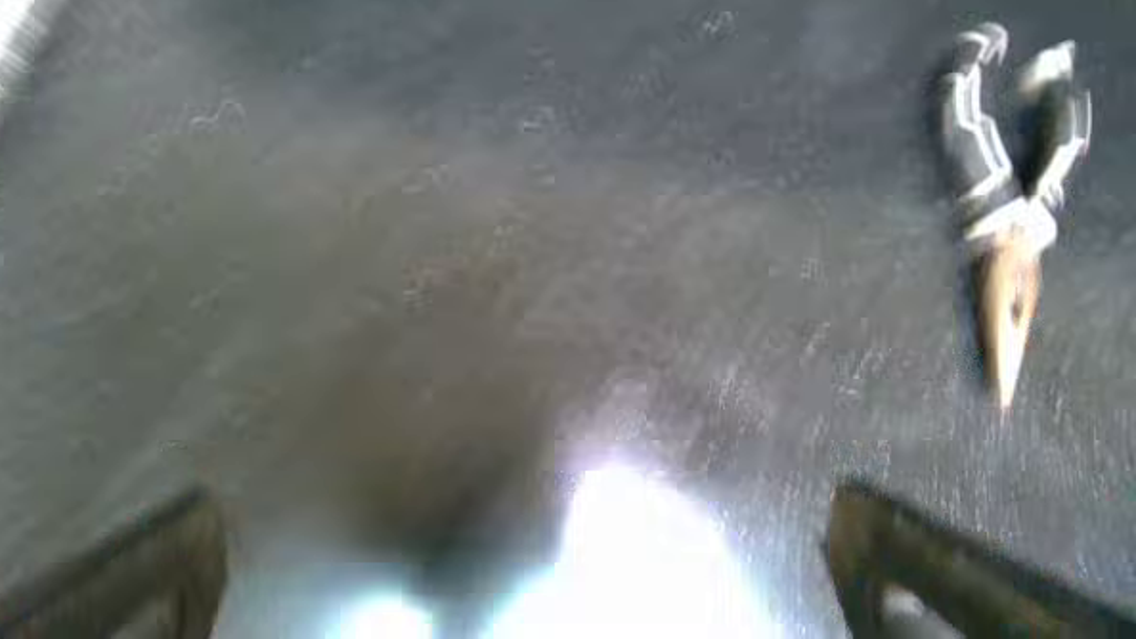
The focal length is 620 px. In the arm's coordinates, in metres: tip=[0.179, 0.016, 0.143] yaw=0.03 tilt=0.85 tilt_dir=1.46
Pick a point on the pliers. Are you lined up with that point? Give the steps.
Pliers: at (1003, 161)
Going straight down, the gripper lands at: (475, 530)
Gap right in the image ≈ 0.247 m
Gap up in the image ≈ 0.176 m
Image right, in the arm's axes = (cos(yaw), sin(yaw)) = (cos(0.03), sin(0.03)) = (1.000, 0.030)
Image up, in the arm's axes = (-sin(yaw), cos(yaw)) = (-0.030, 1.000)
Move = gap right * image right + gap up * image up = 0.247 * (1.000, 0.030) + 0.176 * (-0.030, 1.000) = (0.242, 0.183) m
Target = tip + move = (0.179, 0.016) + (0.242, 0.183) = (0.421, 0.199) m
Distance to move = sqrt(0.242^2 + 0.183^2) = 0.303 m
Lined up (within 0.02 m)? 0.303 >= 0.02, so no
